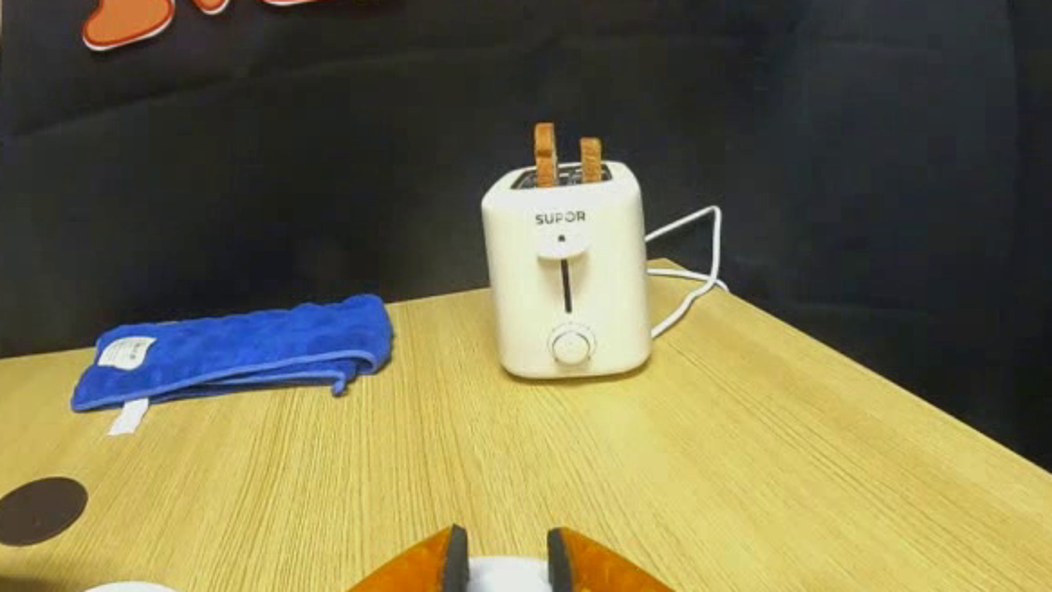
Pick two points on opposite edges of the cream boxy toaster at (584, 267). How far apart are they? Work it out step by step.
Physical span ≈ 12.3 cm
Edges: (490, 278), (644, 261)
Span in pixels = √((644 - 490)² + (278 - 261)²) = 155 px
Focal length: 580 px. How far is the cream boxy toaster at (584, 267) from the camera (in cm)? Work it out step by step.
Distance = focal length · physical span / span in pixels = 580 · 12.3 / 155 = 46.0 cm
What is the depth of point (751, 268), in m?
0.735
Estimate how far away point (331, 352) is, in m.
0.540
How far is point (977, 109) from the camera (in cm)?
43.1
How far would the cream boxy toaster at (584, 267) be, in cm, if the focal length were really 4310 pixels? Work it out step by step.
Distance = focal length · physical span / span in pixels = 4310 · 12.3 / 155 = 342.0 cm
